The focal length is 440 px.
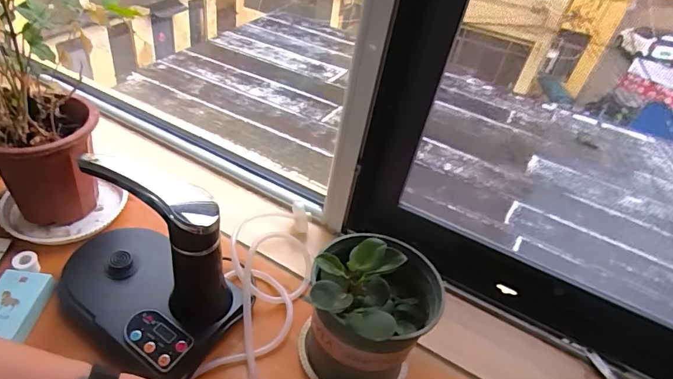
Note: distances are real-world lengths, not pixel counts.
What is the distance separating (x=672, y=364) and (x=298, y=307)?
0.526m

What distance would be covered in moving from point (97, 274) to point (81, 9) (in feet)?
1.242

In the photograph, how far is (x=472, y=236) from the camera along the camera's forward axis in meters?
0.754

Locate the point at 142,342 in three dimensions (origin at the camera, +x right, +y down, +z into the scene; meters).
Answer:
(-0.254, 0.199, 0.536)

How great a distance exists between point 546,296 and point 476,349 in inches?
6.25

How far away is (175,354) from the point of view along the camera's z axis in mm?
534

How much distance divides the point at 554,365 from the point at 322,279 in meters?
0.392

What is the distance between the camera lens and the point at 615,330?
0.700 metres

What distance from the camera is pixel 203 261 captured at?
0.668 m

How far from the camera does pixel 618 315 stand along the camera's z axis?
0.691 meters

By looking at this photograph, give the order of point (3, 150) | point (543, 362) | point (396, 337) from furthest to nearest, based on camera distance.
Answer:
point (543, 362) → point (3, 150) → point (396, 337)

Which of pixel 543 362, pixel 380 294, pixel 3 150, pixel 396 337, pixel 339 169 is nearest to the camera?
pixel 396 337

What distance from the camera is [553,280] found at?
71.4cm

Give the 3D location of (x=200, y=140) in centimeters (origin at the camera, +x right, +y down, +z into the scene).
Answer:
(-29.2, -10.3, 91.3)

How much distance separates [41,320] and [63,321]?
0.031m

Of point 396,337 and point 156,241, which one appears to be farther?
point 156,241

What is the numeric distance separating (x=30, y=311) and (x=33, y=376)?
0.284m

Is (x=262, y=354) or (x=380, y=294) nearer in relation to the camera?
(x=380, y=294)

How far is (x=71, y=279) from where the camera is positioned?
59.2cm

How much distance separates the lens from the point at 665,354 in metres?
0.677

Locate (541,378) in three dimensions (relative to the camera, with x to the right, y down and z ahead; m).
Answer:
(0.277, 0.262, 0.639)

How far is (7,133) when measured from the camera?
1.958 feet

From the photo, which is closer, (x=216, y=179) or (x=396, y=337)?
(x=396, y=337)
